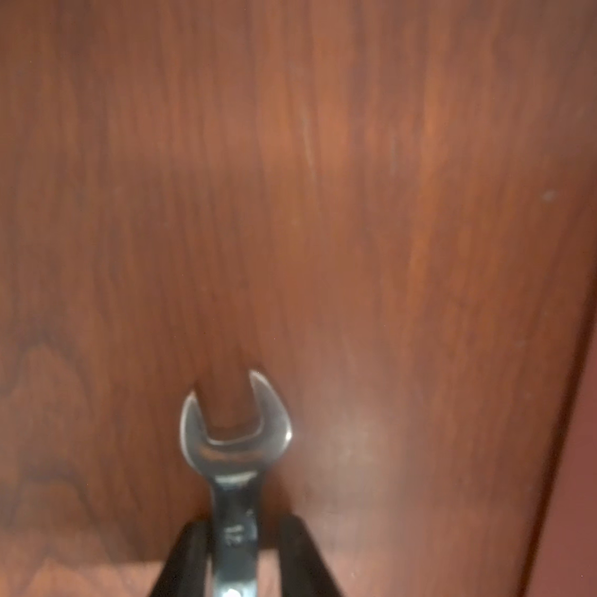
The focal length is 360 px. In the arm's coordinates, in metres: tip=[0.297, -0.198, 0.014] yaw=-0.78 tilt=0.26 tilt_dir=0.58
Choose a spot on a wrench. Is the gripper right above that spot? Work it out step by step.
Wrench: at (234, 462)
Where the gripper would land: (248, 523)
Error right in the image: about -0.004 m
Error up in the image: about 0.020 m
Image right, in the arm's axes = (cos(yaw), sin(yaw)) = (cos(-0.78), sin(-0.78)) = (0.711, -0.703)
Image up, in the arm's axes = (-sin(yaw), cos(yaw)) = (0.703, 0.711)
Move = error right * image right + error up * image up = -0.004 * (0.711, -0.703) + 0.020 * (0.703, 0.711) = (0.011, 0.017) m
Goal = tip + move = (0.297, -0.198) + (0.011, 0.017) = (0.308, -0.181) m
Length of the move = sqrt(0.011^2 + 0.017^2) = 0.02025 m
Lined up (within 0.02 m)? 0.02025 >= 0.02, so no
